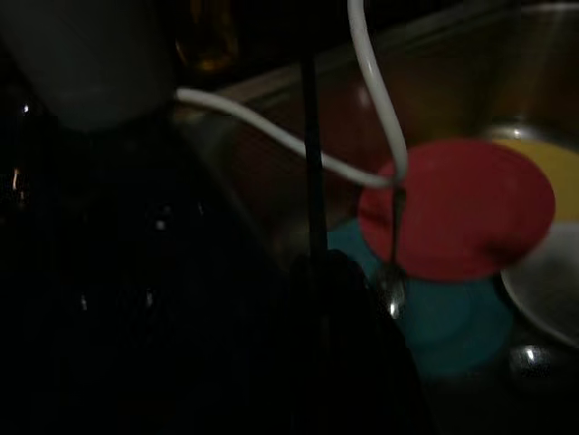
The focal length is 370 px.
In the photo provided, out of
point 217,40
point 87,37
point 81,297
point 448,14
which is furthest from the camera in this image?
point 448,14

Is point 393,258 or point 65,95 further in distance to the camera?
point 393,258

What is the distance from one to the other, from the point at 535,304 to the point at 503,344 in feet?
0.173

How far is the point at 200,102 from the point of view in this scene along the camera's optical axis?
353 millimetres

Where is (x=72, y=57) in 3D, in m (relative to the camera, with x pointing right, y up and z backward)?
(-0.160, 0.116, -0.269)

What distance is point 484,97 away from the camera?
53.8 centimetres

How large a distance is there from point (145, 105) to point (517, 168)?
0.415m

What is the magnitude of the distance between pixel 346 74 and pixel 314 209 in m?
0.334

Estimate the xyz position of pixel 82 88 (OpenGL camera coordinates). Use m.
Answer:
(-0.162, 0.099, -0.285)

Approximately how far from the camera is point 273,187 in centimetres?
41.9

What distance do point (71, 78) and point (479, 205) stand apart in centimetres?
43.3

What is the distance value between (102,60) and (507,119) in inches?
21.58

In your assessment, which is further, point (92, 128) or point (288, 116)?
point (288, 116)

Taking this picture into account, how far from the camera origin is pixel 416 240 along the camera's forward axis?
1.448ft

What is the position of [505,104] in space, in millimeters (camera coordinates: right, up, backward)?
(318, 165, -545)

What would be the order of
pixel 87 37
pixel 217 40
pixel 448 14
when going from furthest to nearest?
pixel 448 14, pixel 217 40, pixel 87 37

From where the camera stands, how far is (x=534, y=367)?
0.346m

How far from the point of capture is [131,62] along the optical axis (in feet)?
0.955

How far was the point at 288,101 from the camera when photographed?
391 millimetres

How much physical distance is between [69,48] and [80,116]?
5.6cm

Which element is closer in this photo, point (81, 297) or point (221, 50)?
point (81, 297)

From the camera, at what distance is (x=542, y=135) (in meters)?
0.537

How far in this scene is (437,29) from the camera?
1.470 feet
